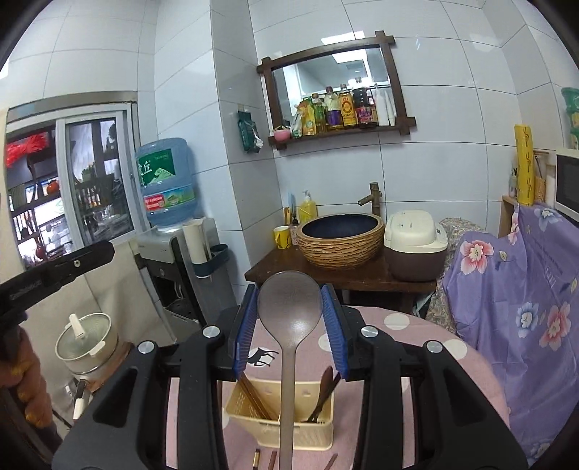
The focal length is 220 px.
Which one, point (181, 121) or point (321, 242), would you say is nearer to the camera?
point (321, 242)

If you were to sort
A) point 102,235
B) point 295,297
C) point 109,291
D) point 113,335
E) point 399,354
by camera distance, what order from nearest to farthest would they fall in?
point 399,354, point 295,297, point 113,335, point 109,291, point 102,235

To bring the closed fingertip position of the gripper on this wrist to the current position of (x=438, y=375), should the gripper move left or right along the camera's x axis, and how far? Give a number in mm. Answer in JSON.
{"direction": "right", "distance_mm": 47}

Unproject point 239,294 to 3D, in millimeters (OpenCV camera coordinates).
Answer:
(-271, 330, 1145)

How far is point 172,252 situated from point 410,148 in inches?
46.17

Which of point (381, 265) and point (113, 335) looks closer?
point (113, 335)

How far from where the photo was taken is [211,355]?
67 mm

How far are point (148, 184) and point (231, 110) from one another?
19.50 inches

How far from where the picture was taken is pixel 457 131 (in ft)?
2.533

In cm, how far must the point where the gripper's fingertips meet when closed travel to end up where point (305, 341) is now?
46.8

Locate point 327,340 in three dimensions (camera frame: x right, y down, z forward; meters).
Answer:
(0.096, 0.274, 0.519)

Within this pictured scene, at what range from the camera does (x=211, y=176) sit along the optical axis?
95.1 cm

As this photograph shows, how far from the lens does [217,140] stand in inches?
34.33

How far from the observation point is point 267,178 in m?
1.176

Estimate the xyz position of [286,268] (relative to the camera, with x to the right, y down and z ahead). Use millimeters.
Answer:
(-16, 152, 960)

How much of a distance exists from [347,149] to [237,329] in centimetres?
112.2

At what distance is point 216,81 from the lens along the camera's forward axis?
2.537ft

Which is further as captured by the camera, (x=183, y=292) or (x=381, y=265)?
(x=183, y=292)

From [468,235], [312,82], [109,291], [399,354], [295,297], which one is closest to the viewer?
[399,354]

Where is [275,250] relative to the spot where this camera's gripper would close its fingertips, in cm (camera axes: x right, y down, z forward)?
(-7.6, 5.5, 104.6)

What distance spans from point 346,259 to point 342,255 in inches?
1.00

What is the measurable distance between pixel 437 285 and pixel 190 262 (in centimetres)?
97.2

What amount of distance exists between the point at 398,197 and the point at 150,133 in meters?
1.391

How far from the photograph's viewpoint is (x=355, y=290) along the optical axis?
77.8cm

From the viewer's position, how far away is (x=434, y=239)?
60.4 centimetres

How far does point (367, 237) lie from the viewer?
781mm

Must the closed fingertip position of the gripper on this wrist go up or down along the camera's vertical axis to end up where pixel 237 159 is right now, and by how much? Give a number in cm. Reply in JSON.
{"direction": "up", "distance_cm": 36.8}
